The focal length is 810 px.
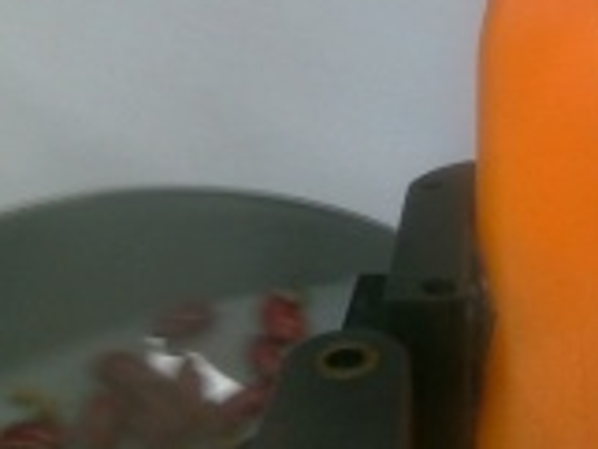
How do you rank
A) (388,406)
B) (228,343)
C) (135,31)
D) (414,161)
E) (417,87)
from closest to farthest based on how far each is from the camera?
(388,406)
(228,343)
(414,161)
(417,87)
(135,31)

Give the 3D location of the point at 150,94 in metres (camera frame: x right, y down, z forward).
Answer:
(-0.046, -0.042, 0.276)

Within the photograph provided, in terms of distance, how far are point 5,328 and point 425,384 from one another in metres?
0.153

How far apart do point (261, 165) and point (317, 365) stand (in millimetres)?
177

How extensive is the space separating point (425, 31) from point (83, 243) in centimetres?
13.4

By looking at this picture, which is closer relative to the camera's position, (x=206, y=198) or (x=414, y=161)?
(x=206, y=198)

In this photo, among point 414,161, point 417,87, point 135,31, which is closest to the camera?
point 414,161

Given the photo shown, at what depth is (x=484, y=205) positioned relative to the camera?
3.89 inches

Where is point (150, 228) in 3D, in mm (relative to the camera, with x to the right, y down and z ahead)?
(-35, 1, 215)

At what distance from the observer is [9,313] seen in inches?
8.26

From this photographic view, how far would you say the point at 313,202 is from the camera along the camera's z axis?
0.767 ft

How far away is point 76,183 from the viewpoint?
255 millimetres

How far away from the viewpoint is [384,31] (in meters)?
0.279

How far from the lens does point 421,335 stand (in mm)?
78

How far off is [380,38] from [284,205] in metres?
0.093

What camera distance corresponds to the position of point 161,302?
220 mm

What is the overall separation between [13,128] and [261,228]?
104 millimetres

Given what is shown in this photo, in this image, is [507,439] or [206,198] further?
[206,198]

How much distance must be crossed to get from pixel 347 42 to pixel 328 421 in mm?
227

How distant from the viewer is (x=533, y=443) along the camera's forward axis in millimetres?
75

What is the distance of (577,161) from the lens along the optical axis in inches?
3.80

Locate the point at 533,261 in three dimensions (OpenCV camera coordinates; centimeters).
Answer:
(2.6, 0.4, 8.8)

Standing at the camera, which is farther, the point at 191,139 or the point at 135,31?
the point at 135,31
